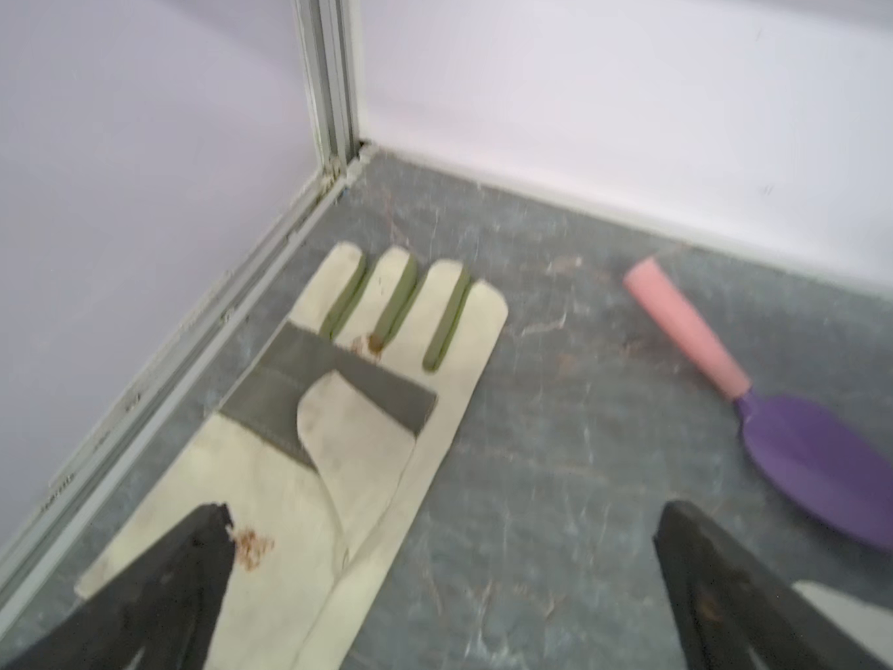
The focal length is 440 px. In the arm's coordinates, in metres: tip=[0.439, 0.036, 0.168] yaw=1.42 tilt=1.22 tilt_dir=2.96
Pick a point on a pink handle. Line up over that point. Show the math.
Pink handle: pixel (649, 286)
Spot straight below the gripper: (413, 634)
Error right in the picture: about 0.161 m
Error up in the picture: about 0.181 m
Picture right, in the arm's axes = (cos(yaw), sin(yaw)) = (cos(1.42), sin(1.42)) = (0.150, 0.989)
Picture up, in the arm's axes = (-sin(yaw), cos(yaw)) = (-0.989, 0.150)
Move = error right * picture right + error up * picture up = 0.161 * (0.150, 0.989) + 0.181 * (-0.989, 0.150) = (-0.155, 0.186) m
Target = tip + move = (0.439, 0.036) + (-0.155, 0.186) = (0.284, 0.222) m
Distance to move = sqrt((-0.155)^2 + 0.186^2) = 0.242 m
Lined up before the move (within 0.02 m)? 0.242 >= 0.02, so no
